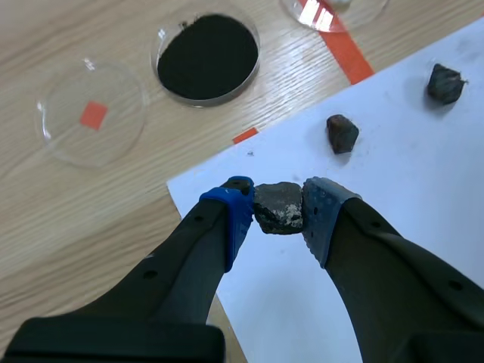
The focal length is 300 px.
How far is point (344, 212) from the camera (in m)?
0.10
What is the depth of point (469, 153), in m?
0.21
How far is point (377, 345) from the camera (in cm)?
8.8
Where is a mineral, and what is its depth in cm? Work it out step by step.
Position in the image: (280, 212)
Opposite edges: (277, 183), (278, 234)
Span in pixels = √((278 - 277)² + (234 - 183)²) = 51 px
Physical span ≈ 2.4 cm
Depth = focal length · physical span / span in pixels = 300 · 2.4 / 51 = 14.1 cm
